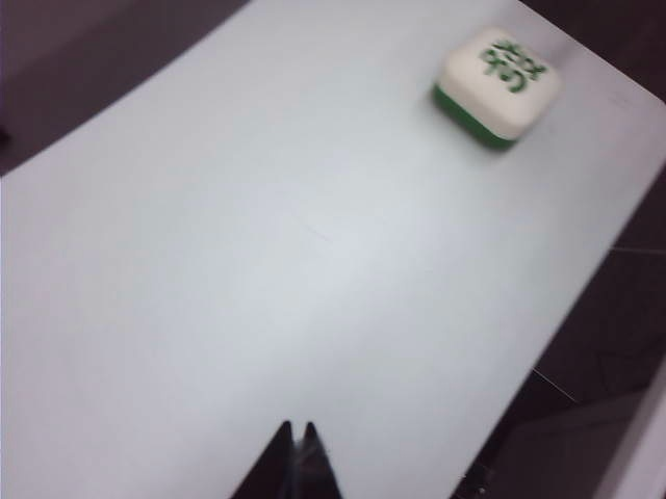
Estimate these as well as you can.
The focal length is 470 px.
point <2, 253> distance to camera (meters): 0.380
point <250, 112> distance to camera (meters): 0.457
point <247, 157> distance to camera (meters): 0.440
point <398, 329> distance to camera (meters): 0.399
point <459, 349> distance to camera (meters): 0.399
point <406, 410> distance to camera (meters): 0.376
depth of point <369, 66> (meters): 0.496
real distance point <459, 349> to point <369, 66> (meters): 0.302
